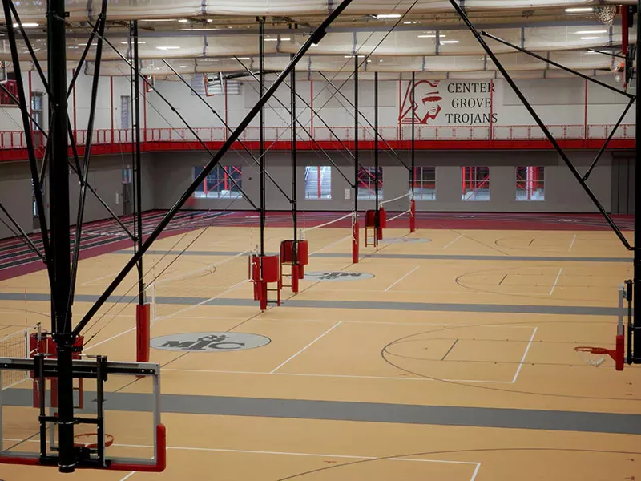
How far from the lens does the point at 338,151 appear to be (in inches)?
2086

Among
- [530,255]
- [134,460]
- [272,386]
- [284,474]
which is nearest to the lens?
[134,460]

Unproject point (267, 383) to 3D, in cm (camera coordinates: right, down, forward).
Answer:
(-88, 236, 1659)

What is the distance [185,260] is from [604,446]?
22394mm

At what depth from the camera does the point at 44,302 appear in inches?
988

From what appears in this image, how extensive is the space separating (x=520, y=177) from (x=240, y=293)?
33158 millimetres

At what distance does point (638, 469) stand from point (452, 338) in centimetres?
813

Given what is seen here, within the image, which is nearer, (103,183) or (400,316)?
(400,316)

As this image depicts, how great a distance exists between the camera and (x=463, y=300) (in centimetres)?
2496

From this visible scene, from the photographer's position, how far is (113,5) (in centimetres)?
2158

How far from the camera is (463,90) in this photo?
53734 millimetres

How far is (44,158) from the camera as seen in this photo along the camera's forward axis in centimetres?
1286

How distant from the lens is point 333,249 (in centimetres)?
3647

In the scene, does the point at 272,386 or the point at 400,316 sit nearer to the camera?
the point at 272,386

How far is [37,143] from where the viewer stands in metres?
41.9

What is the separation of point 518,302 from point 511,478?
1316 cm

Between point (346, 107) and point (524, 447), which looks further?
point (346, 107)

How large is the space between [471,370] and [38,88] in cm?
3189

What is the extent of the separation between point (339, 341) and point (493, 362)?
336 centimetres

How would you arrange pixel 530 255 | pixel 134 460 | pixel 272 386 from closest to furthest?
1. pixel 134 460
2. pixel 272 386
3. pixel 530 255

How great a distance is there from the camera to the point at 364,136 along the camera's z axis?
175 ft

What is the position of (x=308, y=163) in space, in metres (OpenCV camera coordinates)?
(-0.63, -4.16, 54.68)

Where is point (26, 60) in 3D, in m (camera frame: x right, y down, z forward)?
(-9.45, -5.78, 32.26)
